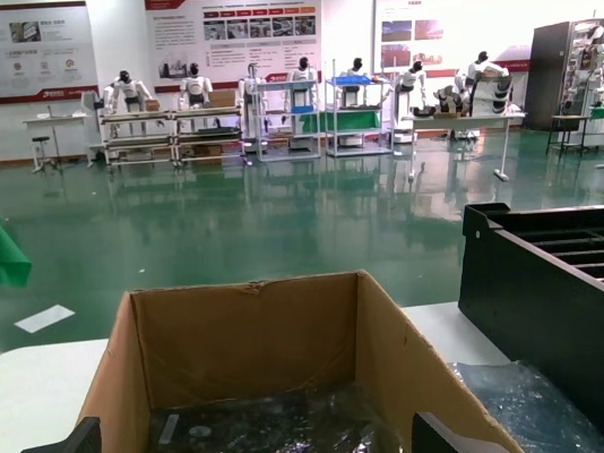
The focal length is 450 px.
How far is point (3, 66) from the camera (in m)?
6.246
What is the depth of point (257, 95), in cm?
643.0
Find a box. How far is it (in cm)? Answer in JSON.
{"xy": [203, 344], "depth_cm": 45.8}
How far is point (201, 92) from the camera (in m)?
6.642
